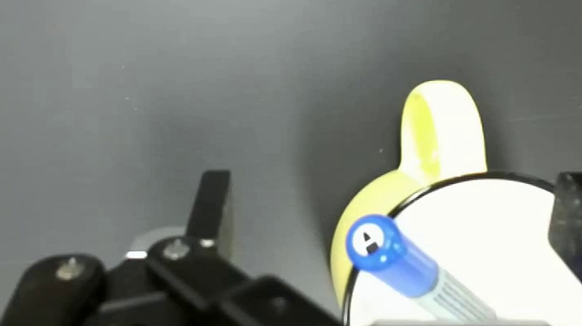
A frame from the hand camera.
1. What distance is the spot at 186,60 from the camera at?
About 27.6 cm from the camera.
2. What distance is the spot at 67,299 from the camera at?
About 10.0 cm from the camera.
3. What distance is the spot at 264,324 from the camera at?
About 8.9 cm from the camera.
4. What distance is the spot at 580,275 from the camera at?
About 14.8 cm from the camera.
5. What distance is the spot at 483,319 from the camera at?
About 19.8 cm from the camera.
6. What distance is the spot at 470,129 from the camera at?
About 21.6 cm from the camera.
7. How far back from the lens is the spot at 235,26?
Somewhere near 27.5 cm.
